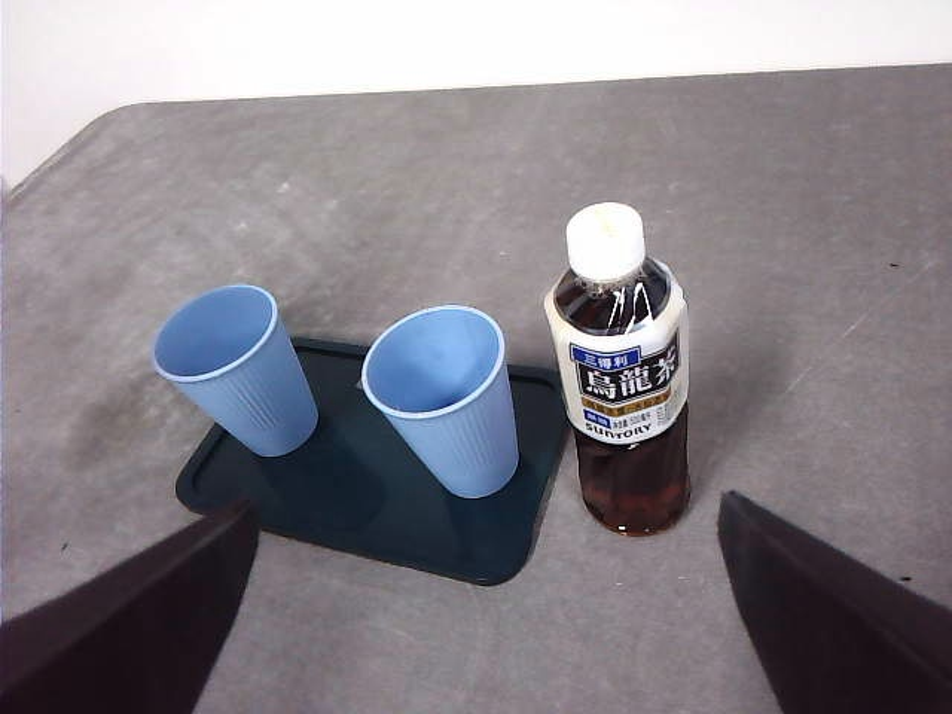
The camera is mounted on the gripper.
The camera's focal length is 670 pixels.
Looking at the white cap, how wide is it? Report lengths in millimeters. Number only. 30
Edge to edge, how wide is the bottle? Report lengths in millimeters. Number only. 57
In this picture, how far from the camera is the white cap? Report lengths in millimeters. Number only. 268
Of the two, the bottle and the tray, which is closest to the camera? bottle
